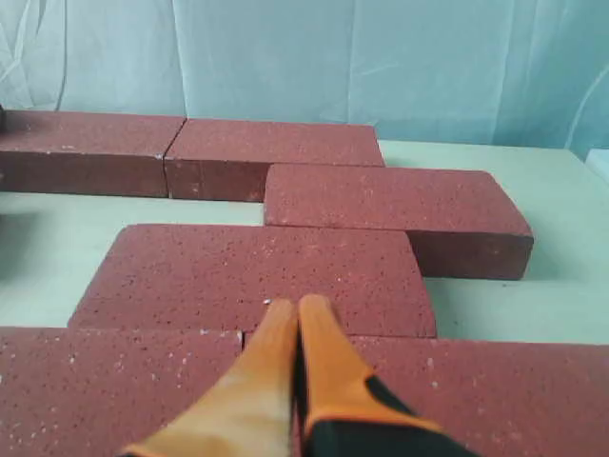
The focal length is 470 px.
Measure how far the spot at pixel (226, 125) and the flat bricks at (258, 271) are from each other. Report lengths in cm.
~28.3 cm
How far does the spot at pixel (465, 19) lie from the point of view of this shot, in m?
It's about 0.625 m away.
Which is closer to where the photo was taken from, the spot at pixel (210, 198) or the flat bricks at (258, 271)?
The flat bricks at (258, 271) is in front.
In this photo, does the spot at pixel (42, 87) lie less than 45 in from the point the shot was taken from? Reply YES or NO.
YES
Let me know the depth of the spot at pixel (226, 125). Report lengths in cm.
Depth: 57.9 cm.
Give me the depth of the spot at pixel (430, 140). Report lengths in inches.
It's about 28.3 in away.
